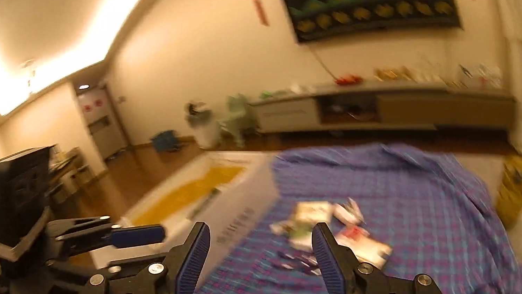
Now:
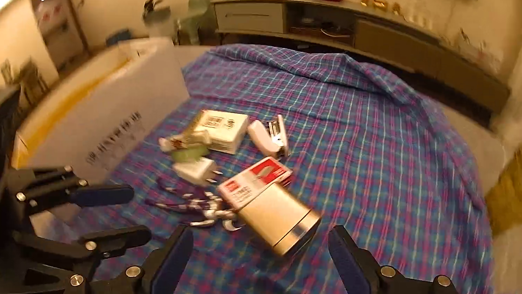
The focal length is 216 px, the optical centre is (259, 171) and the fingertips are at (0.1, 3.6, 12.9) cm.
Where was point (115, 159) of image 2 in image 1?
[233, 242]
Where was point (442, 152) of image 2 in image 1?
[459, 193]
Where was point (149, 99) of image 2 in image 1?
[255, 199]
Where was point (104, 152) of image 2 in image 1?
[228, 237]
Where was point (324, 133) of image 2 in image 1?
[382, 206]
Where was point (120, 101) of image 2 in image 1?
[237, 201]
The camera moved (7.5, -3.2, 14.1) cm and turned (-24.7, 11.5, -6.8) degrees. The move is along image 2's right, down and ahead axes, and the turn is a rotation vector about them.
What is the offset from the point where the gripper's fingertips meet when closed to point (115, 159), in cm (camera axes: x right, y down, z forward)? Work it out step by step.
In image 1: (233, 242)
Lens distortion: too large to triangulate
Estimated depth: about 26.8 cm
Right of the camera: about -21.3 cm
Down from the camera: about -1.8 cm
Offset = (right, down, depth) - fingertips = (-21.3, -1.8, 26.8) - (0.1, 3.6, 12.9) = (-21.4, -5.4, 13.9) cm
Between the fingers? no
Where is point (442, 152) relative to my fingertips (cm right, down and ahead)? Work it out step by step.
In image 1: (459, 193)
Lens distortion: too large to triangulate
Estimated depth: about 21.4 cm
Right of the camera: about 25.0 cm
Down from the camera: about -2.6 cm
Offset = (right, down, depth) - fingertips = (25.0, -2.6, 21.4) - (0.1, 3.6, 12.9) = (24.9, -6.2, 8.5) cm
Between the fingers? no
